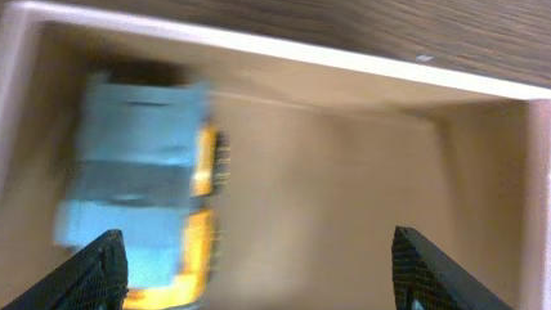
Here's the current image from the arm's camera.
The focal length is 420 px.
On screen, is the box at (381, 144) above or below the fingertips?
Above
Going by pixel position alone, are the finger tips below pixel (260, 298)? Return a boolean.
False
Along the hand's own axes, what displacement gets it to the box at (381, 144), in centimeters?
7.6 cm right / 5.1 cm down / 13.5 cm forward
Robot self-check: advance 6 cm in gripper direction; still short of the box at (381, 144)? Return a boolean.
True
